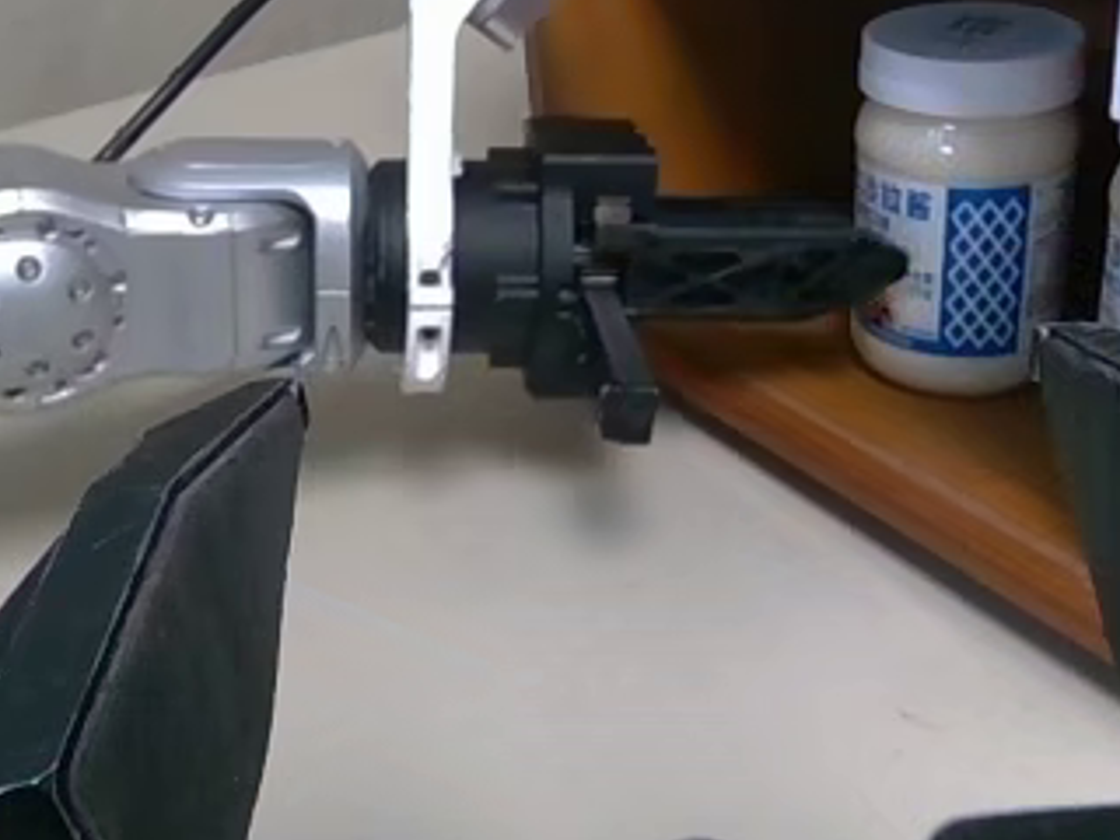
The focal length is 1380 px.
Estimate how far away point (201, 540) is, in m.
0.086
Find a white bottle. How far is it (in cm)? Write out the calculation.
Position in the image: (971, 134)
Edge pixels: (956, 394), (975, 6)
Size in the image = sqrt((975 - 956)**2 + (394 - 6)**2) = 388 px
Real size ~ 9.6 cm
Distance = focal length * real size / size in the image = 1380 * 9.6 / 388 = 34.1 cm
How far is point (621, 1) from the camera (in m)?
0.389
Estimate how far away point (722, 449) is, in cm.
37.2
